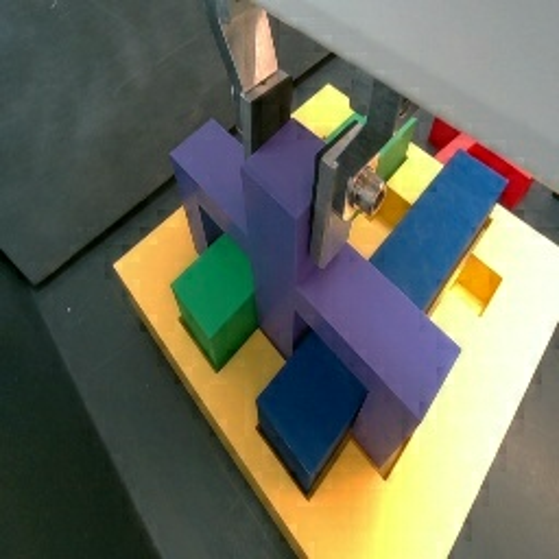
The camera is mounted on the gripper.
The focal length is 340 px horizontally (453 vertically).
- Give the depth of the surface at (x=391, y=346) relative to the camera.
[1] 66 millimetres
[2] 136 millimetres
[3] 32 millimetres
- [2] 136 millimetres
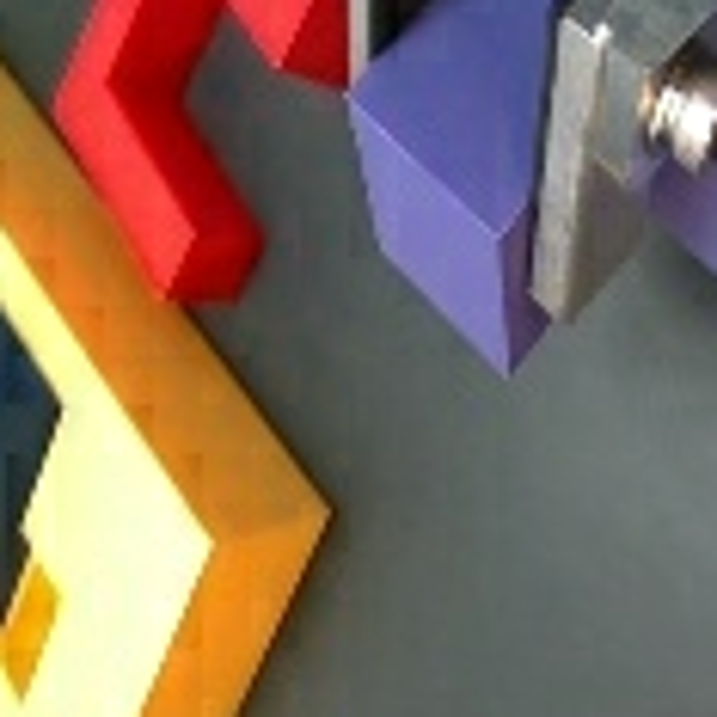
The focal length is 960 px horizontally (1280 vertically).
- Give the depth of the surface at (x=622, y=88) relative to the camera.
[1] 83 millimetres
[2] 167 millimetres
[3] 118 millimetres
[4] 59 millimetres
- [3] 118 millimetres
